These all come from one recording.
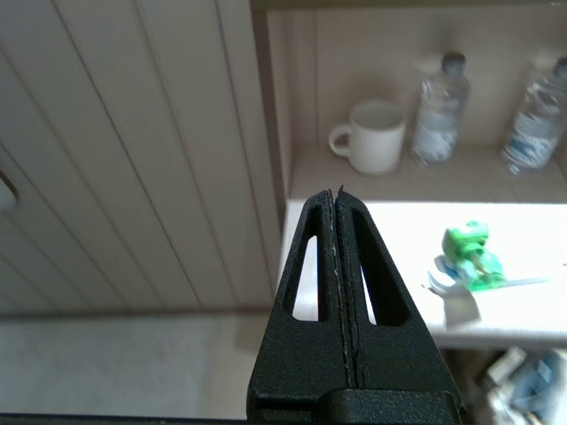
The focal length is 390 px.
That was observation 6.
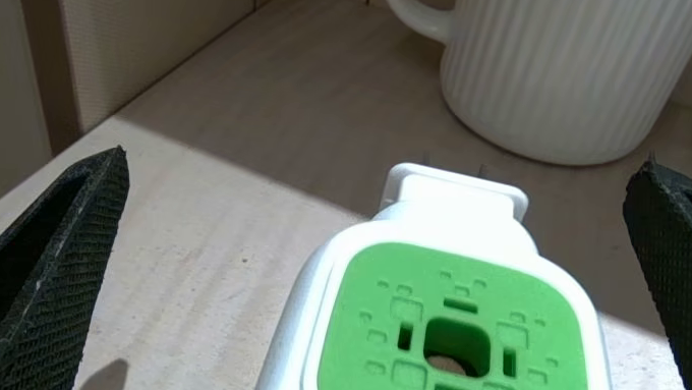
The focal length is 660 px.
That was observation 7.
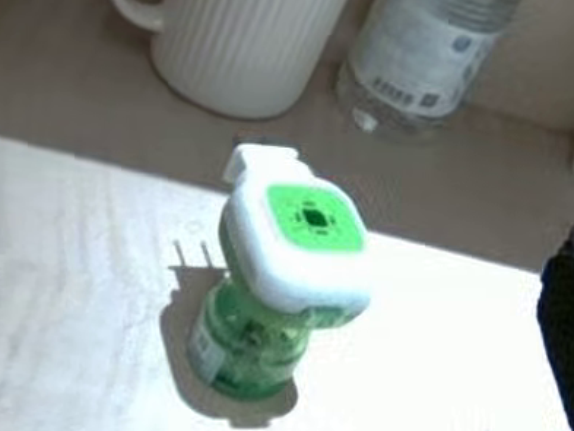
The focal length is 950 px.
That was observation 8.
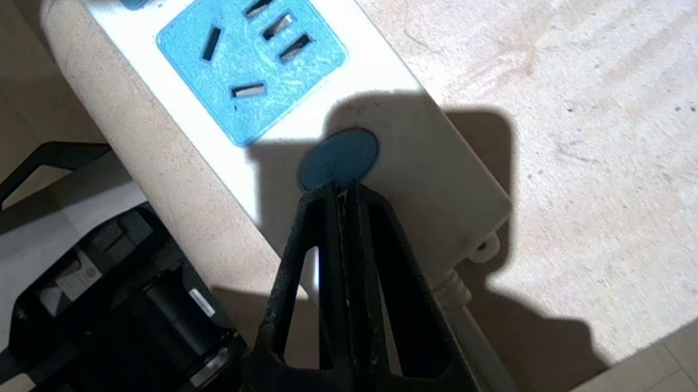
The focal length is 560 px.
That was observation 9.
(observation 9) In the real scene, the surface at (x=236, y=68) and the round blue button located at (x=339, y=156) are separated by 0.03 m, point to point.
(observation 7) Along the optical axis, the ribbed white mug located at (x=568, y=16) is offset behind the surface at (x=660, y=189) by 0.11 m.
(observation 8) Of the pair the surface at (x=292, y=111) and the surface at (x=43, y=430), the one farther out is the surface at (x=292, y=111).
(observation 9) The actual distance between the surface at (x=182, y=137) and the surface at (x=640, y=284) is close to 0.13 m.
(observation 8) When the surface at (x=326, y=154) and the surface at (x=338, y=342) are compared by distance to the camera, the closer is the surface at (x=338, y=342).
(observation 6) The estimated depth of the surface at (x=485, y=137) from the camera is 0.67 m.
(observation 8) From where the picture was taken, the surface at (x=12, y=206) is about 0.40 m away.
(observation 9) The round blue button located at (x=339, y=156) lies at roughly 0.14 m from the camera.
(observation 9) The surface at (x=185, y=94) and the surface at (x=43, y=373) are 0.67 m apart.
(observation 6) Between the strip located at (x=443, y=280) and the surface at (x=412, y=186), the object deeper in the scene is the surface at (x=412, y=186).
